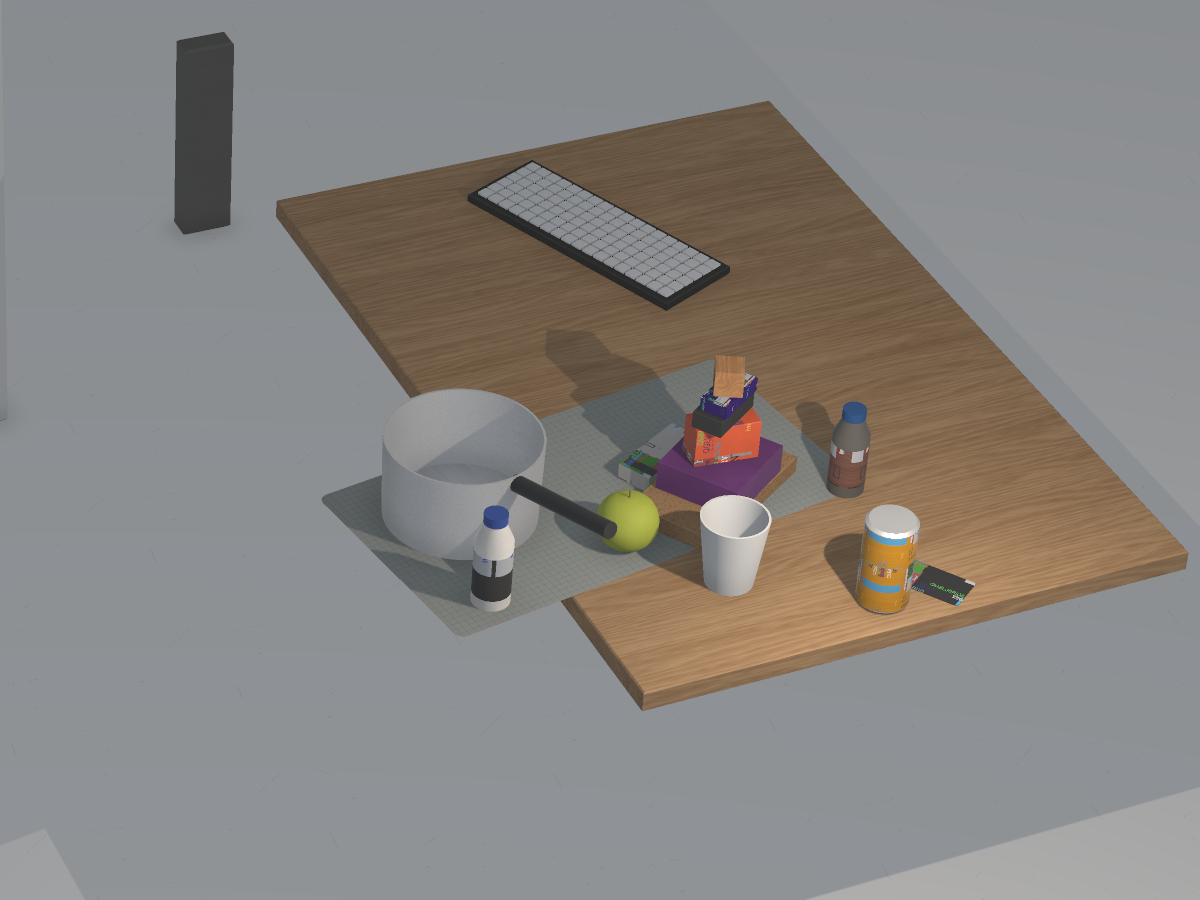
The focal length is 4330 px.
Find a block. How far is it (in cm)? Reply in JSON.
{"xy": [729, 376], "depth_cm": 527.1}
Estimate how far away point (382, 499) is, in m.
5.305
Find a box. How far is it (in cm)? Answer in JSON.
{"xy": [725, 446], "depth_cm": 533.3}
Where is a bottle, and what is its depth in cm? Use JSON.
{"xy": [493, 561], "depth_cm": 513.9}
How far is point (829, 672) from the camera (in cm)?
631.6
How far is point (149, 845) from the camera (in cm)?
591.3
